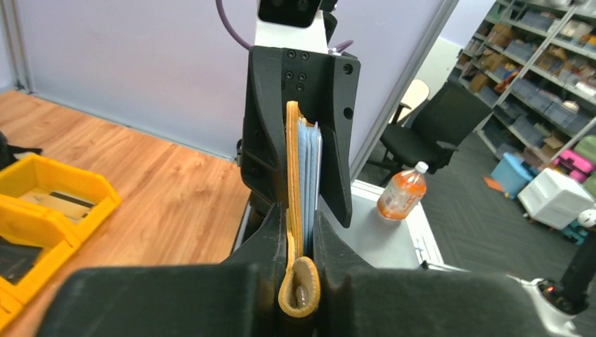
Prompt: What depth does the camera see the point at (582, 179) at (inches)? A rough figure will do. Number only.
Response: 129

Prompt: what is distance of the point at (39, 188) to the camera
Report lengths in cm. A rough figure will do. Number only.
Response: 61

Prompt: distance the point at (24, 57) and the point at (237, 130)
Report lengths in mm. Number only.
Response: 611

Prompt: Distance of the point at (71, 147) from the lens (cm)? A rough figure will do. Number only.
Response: 73

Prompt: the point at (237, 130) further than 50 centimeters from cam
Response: Yes.

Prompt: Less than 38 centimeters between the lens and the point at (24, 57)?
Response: No.

